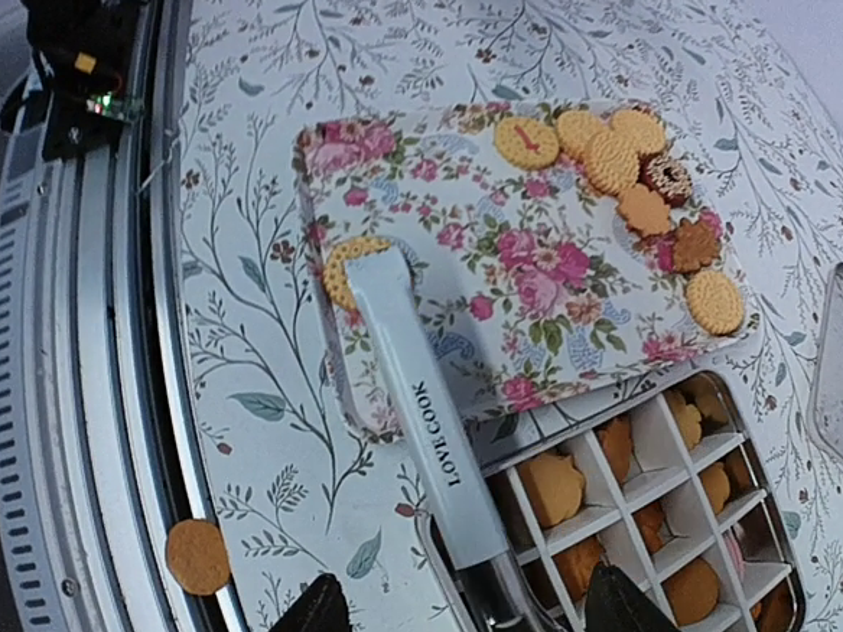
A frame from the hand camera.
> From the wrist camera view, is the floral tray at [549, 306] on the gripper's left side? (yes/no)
no
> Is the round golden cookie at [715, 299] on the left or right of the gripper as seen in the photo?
right
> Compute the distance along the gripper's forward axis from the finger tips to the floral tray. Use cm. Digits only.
21.5
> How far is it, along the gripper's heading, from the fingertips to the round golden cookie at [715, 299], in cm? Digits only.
23.1
